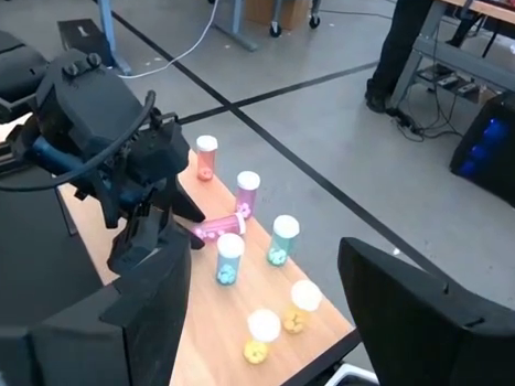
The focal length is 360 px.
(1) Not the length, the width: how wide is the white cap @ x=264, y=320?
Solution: about 2.7 cm
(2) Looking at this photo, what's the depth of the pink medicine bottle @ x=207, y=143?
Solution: about 46.9 cm
